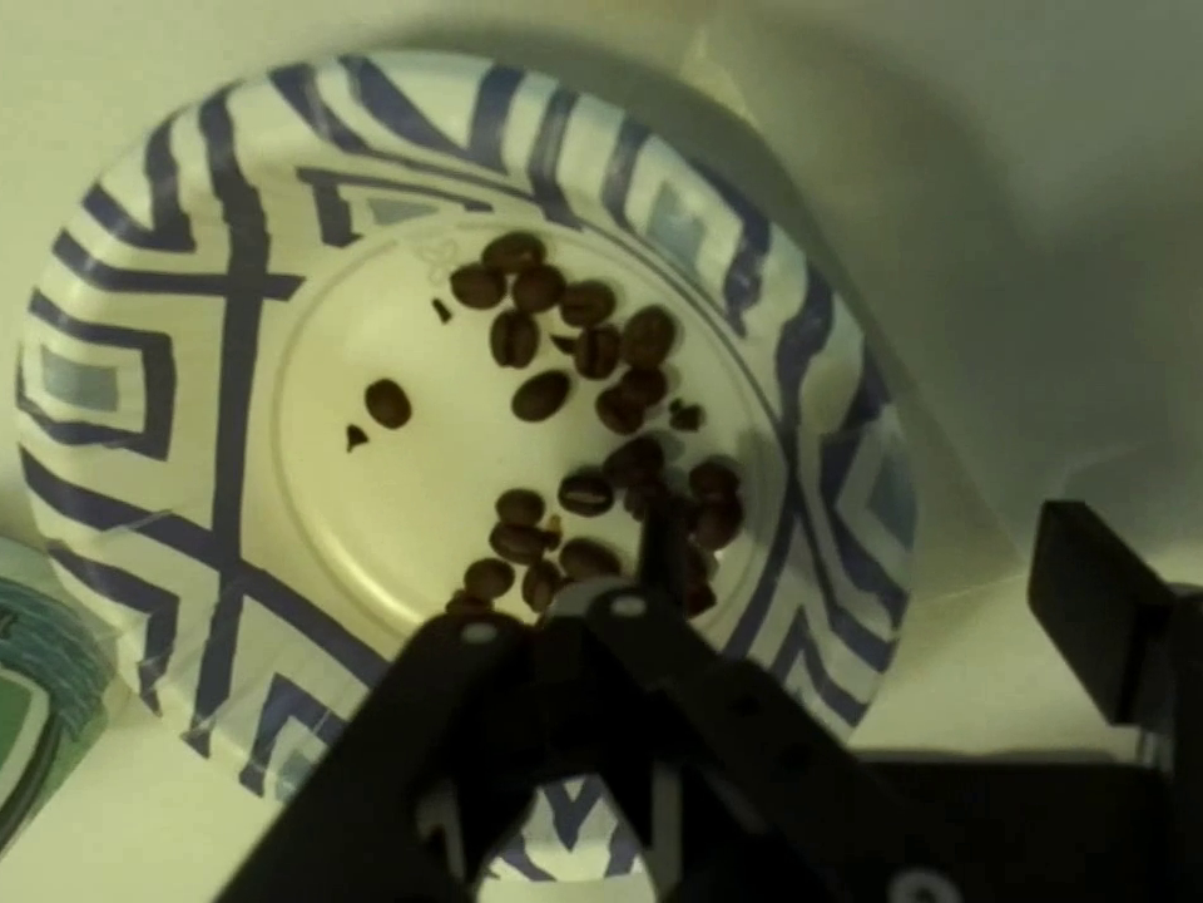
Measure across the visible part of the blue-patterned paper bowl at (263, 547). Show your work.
Physical size ~ 14.1 cm
Edge pixels: (22, 459), (874, 364)
Apparent size = sqrt((874 - 22)**2 + (459 - 364)**2) = 857 px
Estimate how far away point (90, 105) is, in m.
0.16
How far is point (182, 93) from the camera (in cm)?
16.0
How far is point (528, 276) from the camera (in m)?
0.16
